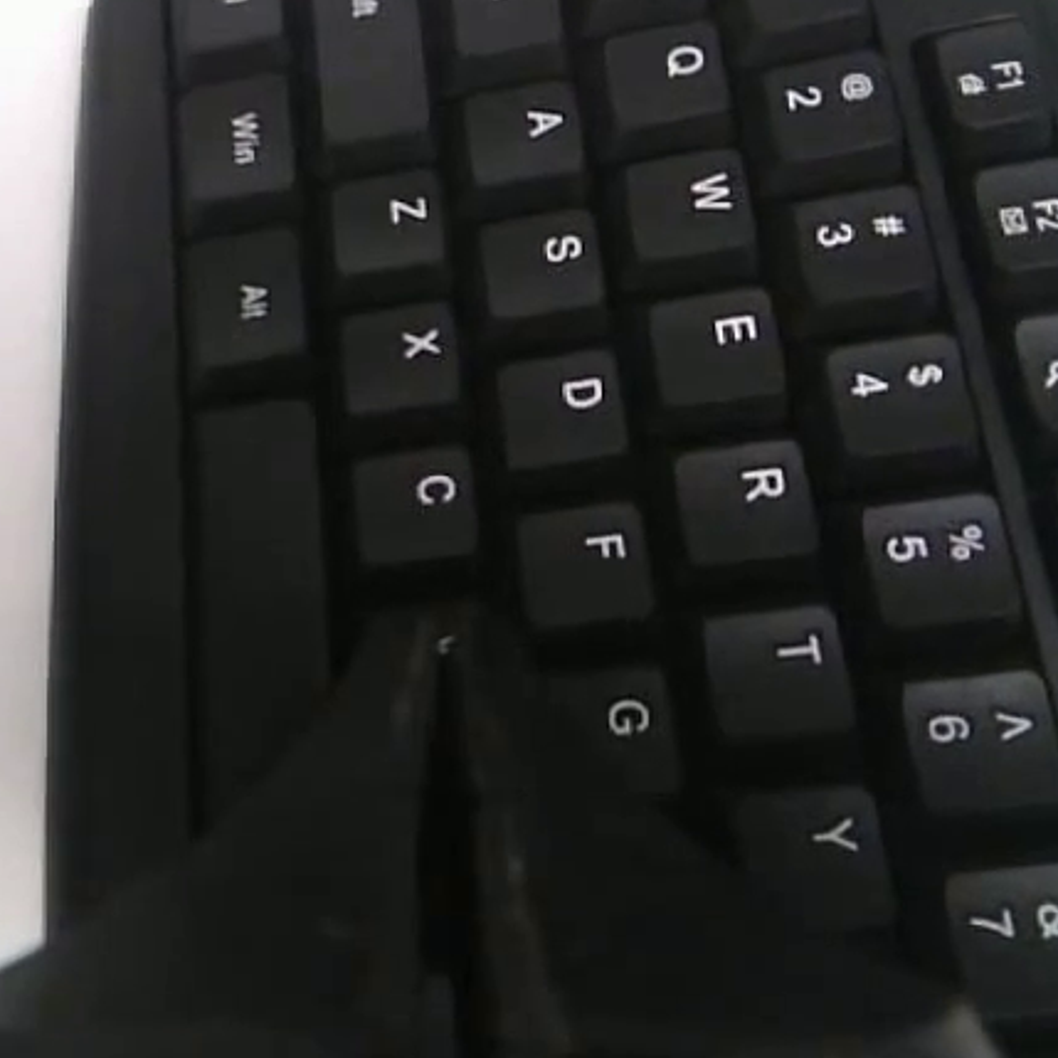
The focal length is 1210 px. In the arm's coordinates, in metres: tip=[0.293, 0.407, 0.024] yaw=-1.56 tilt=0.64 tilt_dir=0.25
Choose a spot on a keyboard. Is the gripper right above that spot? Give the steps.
Keyboard: at (726, 361)
Going straight down, the gripper lands at: (462, 771)
Error right in the picture ≈ 0.032 m
Error up in the picture ≈ 0.048 m
Picture right, in the arm's axes = (cos(yaw), sin(yaw)) = (cos(-1.56), sin(-1.56)) = (0.011, -1.000)
Picture up, in the arm's axes = (-sin(yaw), cos(yaw)) = (1.000, 0.011)
Move = error right · picture right + error up · picture up = 0.032 · (0.011, -1.000) + 0.048 · (1.000, 0.011) = (0.048, -0.031) m
Goal = tip + move = (0.293, 0.407) + (0.048, -0.031) = (0.341, 0.376) m
Distance to move = √(0.048² + (-0.031)²) = 0.057 m
Lined up (within 0.02 m)? 0.057 ≥ 0.02, so no
